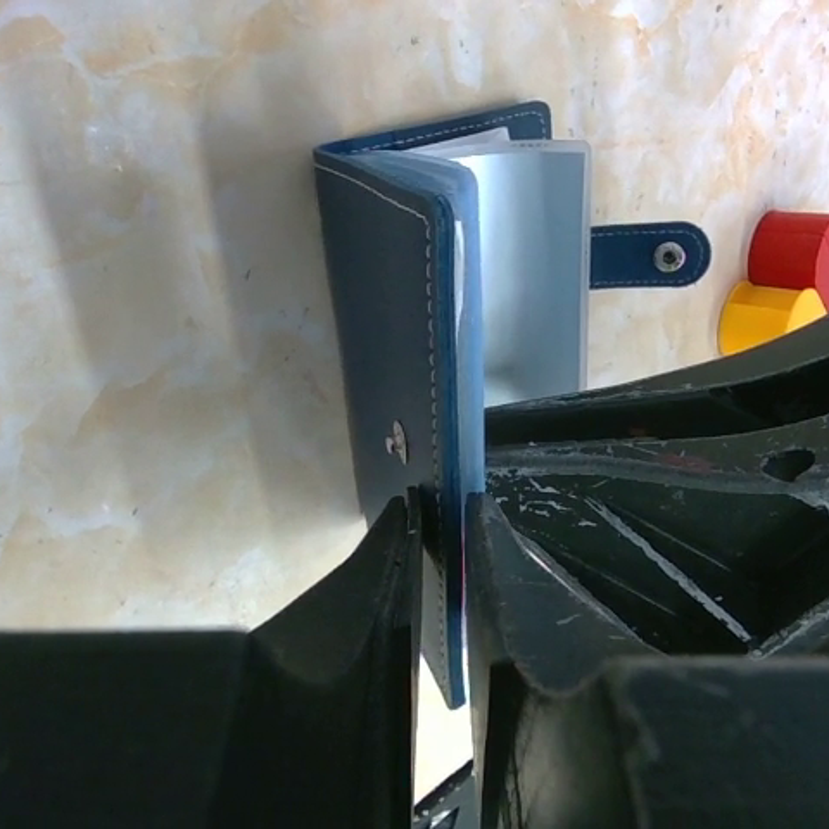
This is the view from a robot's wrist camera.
### How far in front of the end effector tip, along its axis, is the card holder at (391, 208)?
31 mm

